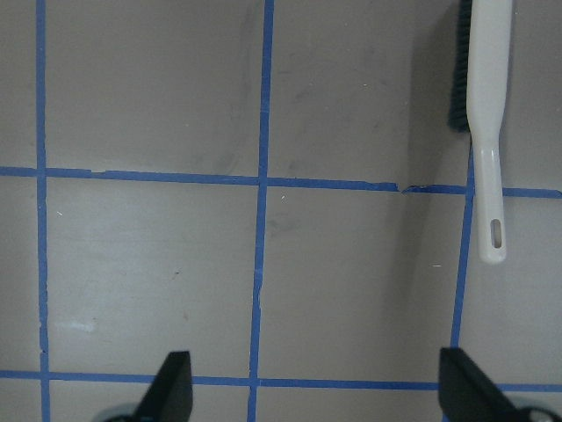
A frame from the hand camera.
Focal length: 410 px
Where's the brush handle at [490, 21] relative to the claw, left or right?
right
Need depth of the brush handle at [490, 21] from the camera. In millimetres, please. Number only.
395
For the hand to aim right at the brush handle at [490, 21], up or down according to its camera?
up
